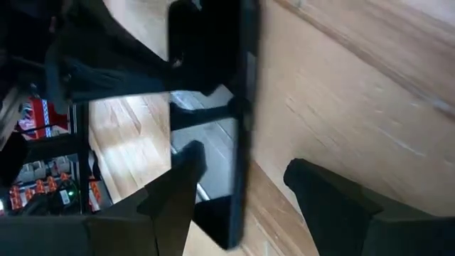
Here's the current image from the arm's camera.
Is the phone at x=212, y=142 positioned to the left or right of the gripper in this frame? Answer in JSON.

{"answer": "left"}

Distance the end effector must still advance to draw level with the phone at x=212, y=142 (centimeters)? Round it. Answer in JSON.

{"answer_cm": 3}

